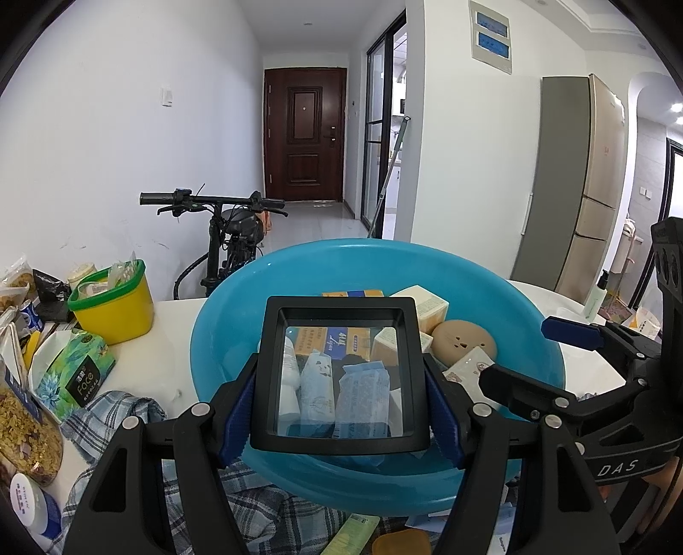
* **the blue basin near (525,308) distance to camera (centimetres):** 24.0
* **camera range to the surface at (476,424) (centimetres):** 6.7
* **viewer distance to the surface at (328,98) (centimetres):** 310.1
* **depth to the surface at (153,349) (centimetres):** 29.3
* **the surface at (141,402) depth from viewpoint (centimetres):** 18.0
